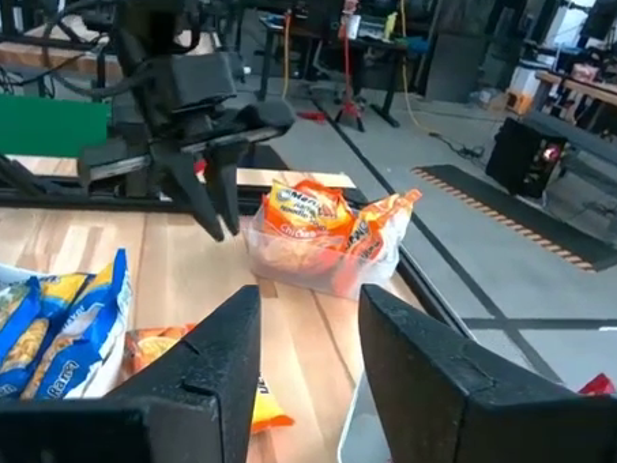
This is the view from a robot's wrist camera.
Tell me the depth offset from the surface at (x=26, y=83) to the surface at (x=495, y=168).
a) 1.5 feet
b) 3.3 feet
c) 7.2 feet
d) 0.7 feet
c
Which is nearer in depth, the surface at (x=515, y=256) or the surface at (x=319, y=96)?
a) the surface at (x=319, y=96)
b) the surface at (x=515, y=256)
b
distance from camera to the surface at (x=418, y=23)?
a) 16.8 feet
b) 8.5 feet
a
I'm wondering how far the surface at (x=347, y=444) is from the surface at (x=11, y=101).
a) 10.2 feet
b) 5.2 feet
b
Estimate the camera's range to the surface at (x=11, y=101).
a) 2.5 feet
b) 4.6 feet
b
